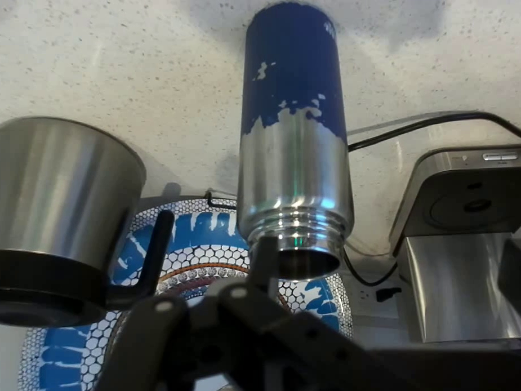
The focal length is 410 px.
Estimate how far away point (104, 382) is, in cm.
8.1
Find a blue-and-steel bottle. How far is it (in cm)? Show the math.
Position in the image: (296, 141)
Opposite edges: (240, 144), (346, 137)
Apparent size = √((346 − 240)² + (144 − 137)²) = 106 px
True size ≈ 6.8 cm
Distance from the camera = focal length × true size / apparent size = 410 × 6.8 / 106 = 26.3 cm
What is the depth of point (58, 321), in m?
0.401
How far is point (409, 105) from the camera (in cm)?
41.8
